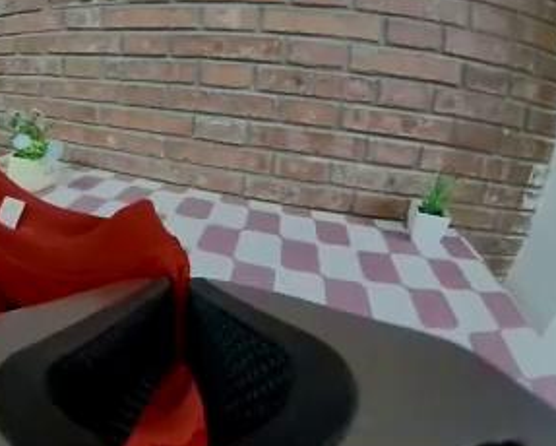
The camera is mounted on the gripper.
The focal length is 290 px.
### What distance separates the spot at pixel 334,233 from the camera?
59.9cm

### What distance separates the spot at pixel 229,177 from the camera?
64.4cm

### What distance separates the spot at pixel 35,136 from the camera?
45.1cm

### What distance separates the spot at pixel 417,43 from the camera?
50.6cm

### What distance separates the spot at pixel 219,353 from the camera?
10.3cm

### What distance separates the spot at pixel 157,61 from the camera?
51.6cm

